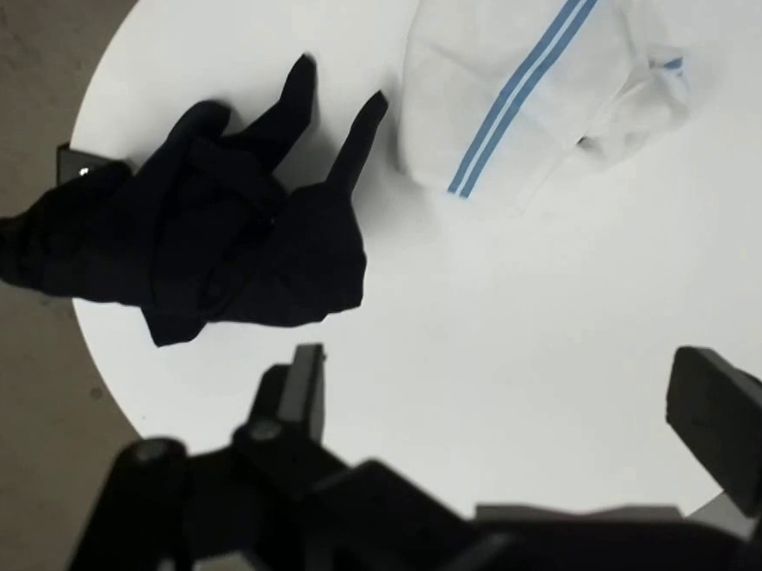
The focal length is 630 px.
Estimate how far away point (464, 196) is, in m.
0.666
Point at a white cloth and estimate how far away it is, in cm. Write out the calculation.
Position in the image: (544, 70)
Edges: (403, 95), (687, 95)
Size in the image = 687 - 403 = 284 px
True size ≈ 27.0 cm
Distance from the camera = focal length * true size / size in the image = 630 * 27.0 / 284 = 59.9 cm
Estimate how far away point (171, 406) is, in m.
0.854
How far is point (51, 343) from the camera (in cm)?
188.1
